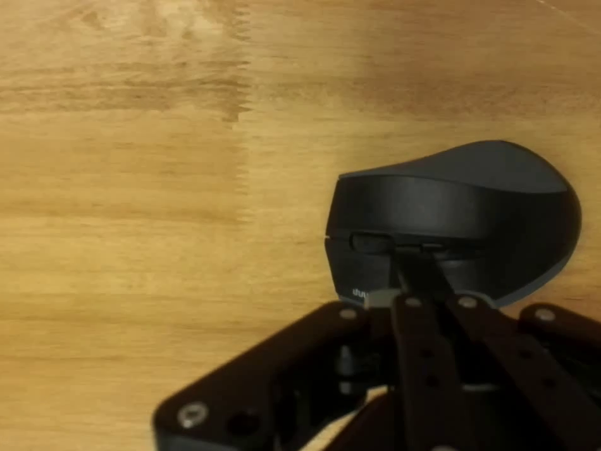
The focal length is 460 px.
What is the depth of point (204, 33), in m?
0.199
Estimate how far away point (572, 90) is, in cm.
19.5
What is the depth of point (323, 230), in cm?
21.0
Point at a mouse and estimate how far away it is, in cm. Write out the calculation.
Position in the image: (476, 204)
Edge pixels: (327, 220), (581, 225)
Size in the image = √((581 − 327)² + (225 − 220)²) = 254 px
Real size ≈ 10.1 cm
Distance = focal length × real size / size in the image = 460 × 10.1 / 254 = 18.3 cm
